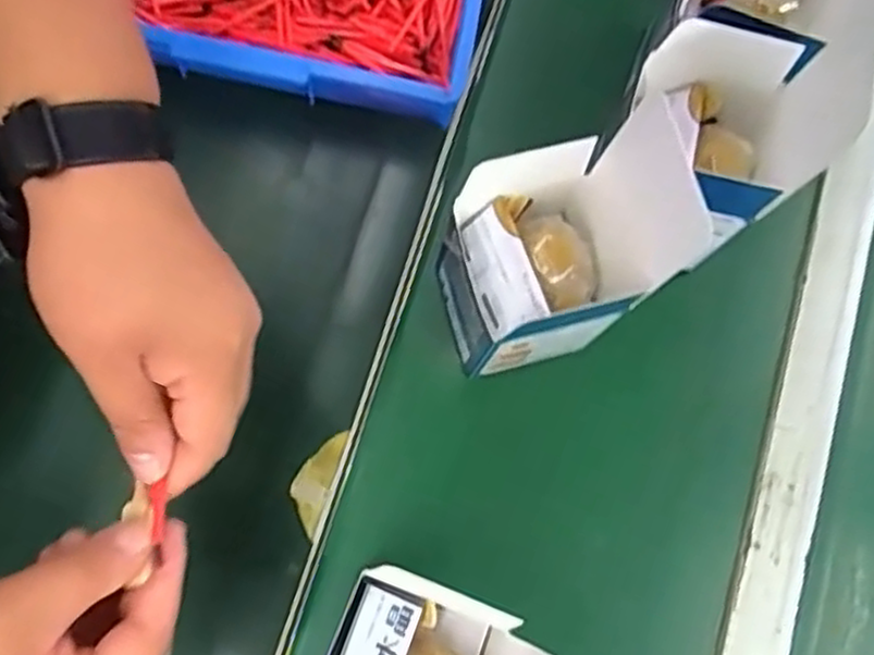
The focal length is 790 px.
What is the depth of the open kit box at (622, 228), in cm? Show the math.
Opposite edges: (441, 292), (700, 191)
Real size ≈ 15.5 cm
Size in pixels = sqrt((700 - 441)^2 + (292 - 191)^2) = 278 px
Distance = focal length * real size / size in pixels = 790 * 15.5 / 278 = 44.0 cm
